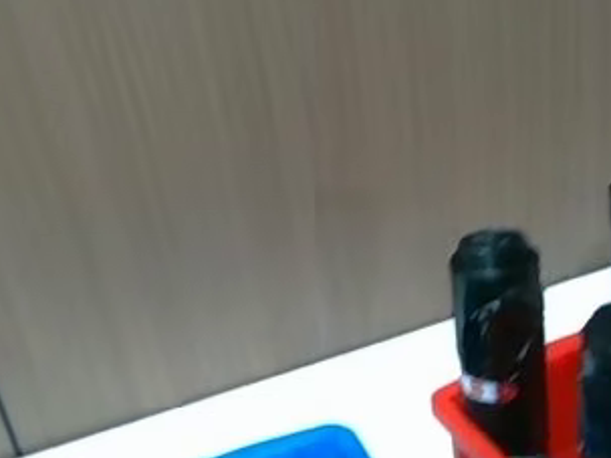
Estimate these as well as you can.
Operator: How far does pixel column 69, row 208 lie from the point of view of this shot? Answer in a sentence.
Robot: The distance from the camera to pixel column 69, row 208 is 48.0cm.
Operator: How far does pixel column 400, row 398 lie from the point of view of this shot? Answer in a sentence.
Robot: The distance from the camera to pixel column 400, row 398 is 53.1cm.
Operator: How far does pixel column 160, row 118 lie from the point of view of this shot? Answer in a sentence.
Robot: The distance from the camera to pixel column 160, row 118 is 48.1cm.
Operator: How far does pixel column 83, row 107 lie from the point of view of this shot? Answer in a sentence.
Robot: The distance from the camera to pixel column 83, row 107 is 46.4cm.
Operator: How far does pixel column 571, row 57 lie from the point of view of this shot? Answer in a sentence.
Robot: The distance from the camera to pixel column 571, row 57 is 56.5cm.
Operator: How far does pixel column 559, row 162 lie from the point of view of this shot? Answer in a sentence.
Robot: The distance from the camera to pixel column 559, row 162 is 59.5cm.
